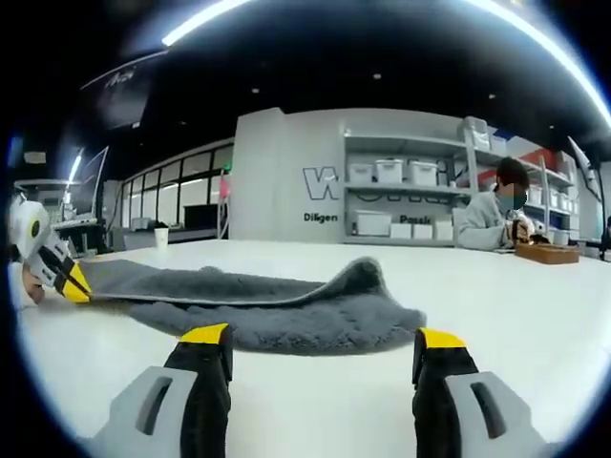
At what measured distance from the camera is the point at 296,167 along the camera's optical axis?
2.72 metres

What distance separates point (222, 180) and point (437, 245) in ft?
9.62

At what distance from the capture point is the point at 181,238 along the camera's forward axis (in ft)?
7.03

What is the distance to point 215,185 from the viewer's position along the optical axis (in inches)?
140.35

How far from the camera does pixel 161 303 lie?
0.19 m

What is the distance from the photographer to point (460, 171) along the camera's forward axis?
7.302ft

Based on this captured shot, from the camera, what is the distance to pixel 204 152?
355.8 centimetres

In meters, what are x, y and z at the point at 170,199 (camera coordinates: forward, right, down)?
(3.867, -3.533, -0.923)

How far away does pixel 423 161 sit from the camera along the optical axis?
2.36 m

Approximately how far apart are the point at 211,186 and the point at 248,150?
57.35 inches

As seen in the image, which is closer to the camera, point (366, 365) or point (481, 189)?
point (366, 365)

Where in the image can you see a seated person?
(492, 218)

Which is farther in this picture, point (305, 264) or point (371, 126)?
point (371, 126)

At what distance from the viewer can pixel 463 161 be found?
2.20 m

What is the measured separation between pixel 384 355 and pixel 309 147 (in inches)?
113.54

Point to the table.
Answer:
(535,315)

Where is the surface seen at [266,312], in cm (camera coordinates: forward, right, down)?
(21.6, -5.7, 8.5)

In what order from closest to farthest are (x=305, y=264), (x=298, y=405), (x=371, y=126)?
(x=298, y=405), (x=305, y=264), (x=371, y=126)

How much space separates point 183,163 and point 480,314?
5.16 m
